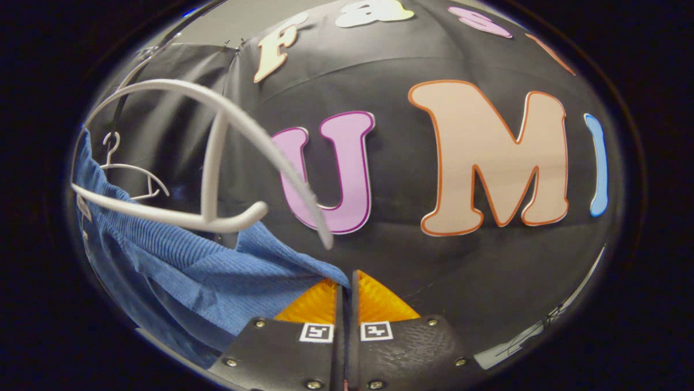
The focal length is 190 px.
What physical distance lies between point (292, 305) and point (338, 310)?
0.028 metres

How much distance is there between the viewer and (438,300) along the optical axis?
1.022 ft

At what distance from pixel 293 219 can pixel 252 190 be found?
0.582 ft

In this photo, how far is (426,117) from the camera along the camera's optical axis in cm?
25.7

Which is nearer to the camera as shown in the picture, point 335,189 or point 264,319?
point 264,319

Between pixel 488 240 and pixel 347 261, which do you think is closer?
pixel 488 240

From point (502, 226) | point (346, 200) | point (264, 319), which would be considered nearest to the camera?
point (264, 319)

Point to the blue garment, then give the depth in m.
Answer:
(219,273), 0.108 m

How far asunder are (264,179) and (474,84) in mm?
544

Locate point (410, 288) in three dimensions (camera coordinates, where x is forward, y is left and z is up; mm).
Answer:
(339, -138, -232)

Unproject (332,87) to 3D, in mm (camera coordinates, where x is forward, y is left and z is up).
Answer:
(329, 30, 263)

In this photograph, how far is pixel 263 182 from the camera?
18.83 inches

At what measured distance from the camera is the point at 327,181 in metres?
0.388

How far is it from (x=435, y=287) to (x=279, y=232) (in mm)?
418

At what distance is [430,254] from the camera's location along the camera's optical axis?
0.310 m

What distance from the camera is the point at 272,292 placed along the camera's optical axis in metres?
0.123

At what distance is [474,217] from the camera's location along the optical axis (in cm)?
25.1

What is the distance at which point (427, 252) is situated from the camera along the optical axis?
0.311 metres
